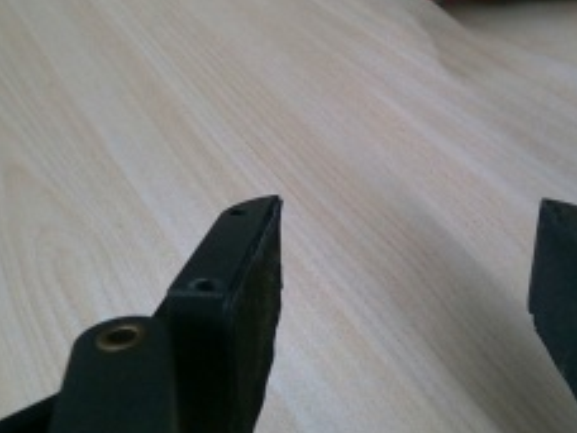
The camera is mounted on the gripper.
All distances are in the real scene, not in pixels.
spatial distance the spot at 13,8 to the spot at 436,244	23.4 cm.
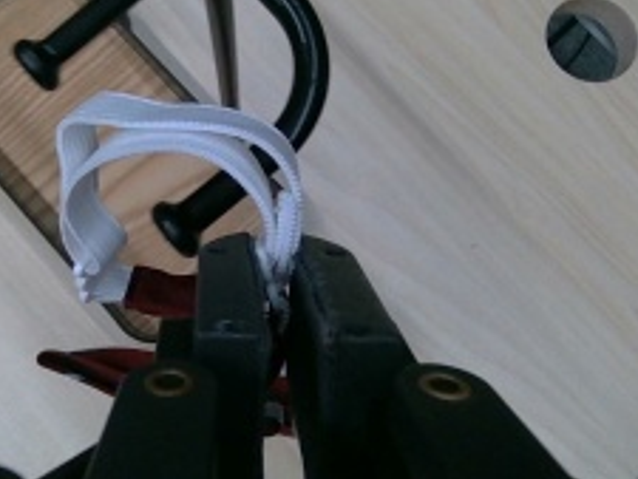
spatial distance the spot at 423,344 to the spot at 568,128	13.8 cm.
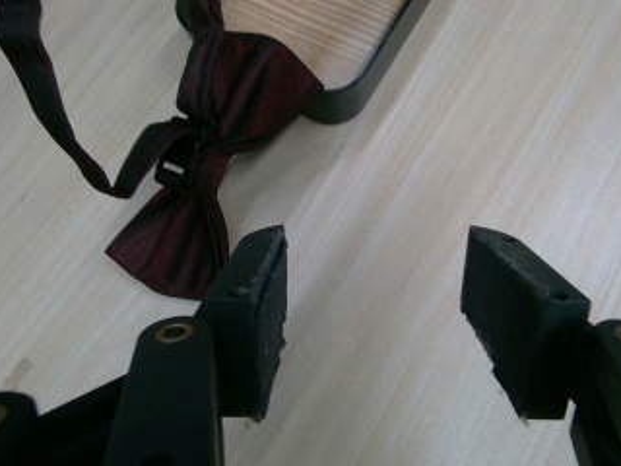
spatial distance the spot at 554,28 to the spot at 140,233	23.0 cm.
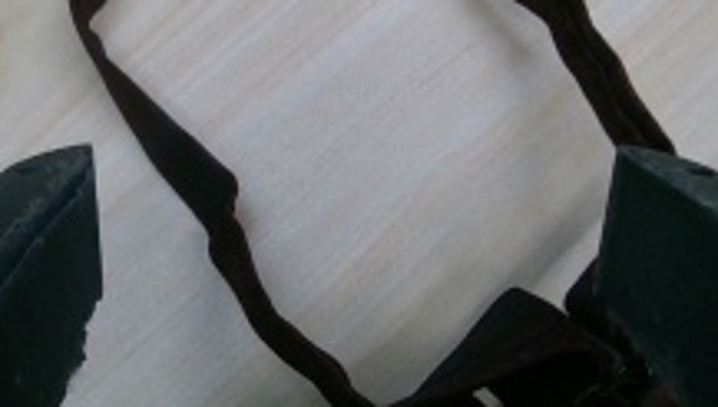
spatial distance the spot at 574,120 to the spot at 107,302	11.2 cm.
